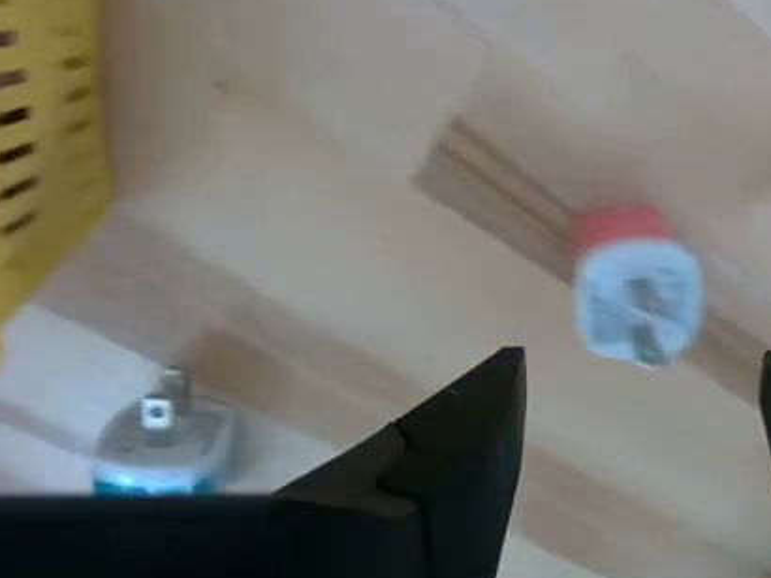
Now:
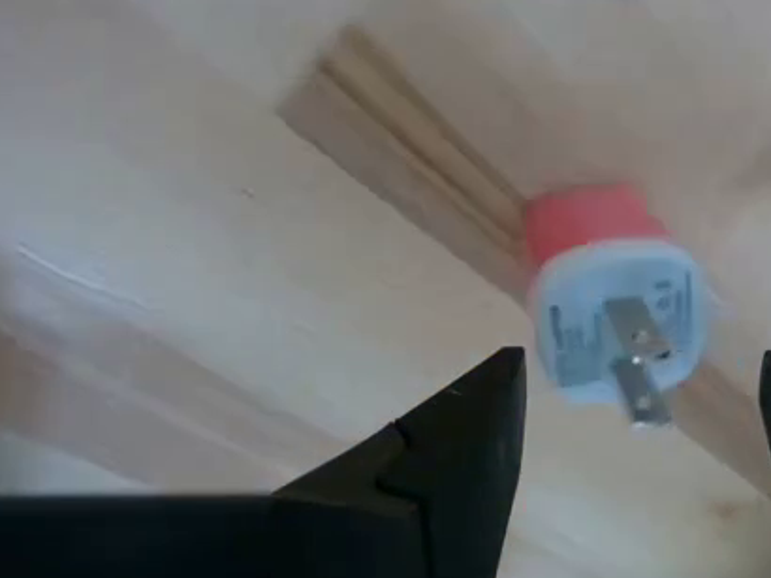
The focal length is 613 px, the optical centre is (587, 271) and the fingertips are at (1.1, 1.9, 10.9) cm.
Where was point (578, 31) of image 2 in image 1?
[613, 99]
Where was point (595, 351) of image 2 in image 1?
[619, 318]
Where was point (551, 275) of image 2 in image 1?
[586, 267]
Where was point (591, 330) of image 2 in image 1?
[615, 304]
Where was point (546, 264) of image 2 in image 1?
[582, 259]
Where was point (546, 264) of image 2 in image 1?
[582, 259]
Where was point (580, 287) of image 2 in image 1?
[605, 275]
